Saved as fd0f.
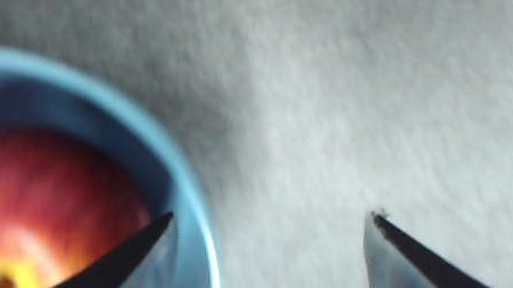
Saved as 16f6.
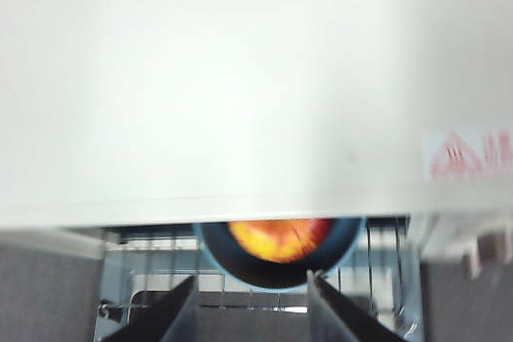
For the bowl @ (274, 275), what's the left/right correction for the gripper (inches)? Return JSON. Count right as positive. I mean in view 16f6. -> {"right_in": 0.5}
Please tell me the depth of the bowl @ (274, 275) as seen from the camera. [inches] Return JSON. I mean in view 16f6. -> {"value_in": 11.8}
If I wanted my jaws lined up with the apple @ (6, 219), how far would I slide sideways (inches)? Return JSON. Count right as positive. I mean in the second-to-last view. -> {"right_in": -2.5}
